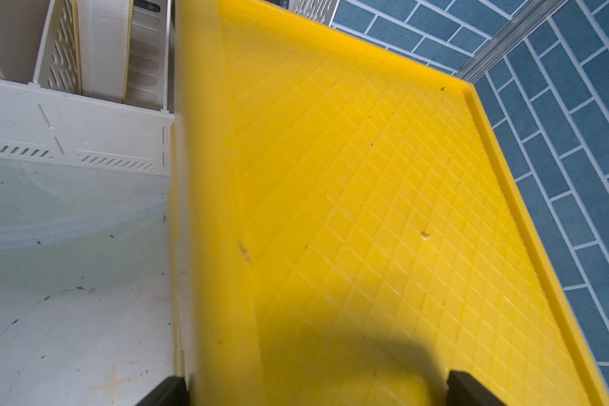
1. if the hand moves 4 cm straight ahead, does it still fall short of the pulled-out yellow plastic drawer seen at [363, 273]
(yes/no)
no
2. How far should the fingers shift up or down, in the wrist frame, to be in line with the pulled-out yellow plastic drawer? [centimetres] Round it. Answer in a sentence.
In the wrist camera image, the vertical offset of the pulled-out yellow plastic drawer from the gripper's pointing line is 3 cm up.
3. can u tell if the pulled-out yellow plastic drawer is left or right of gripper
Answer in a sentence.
In this image, the pulled-out yellow plastic drawer sits on the gripper's right.
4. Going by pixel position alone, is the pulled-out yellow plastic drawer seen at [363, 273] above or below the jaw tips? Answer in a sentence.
The pulled-out yellow plastic drawer seen at [363, 273] appears above the jaw tips in the frame.
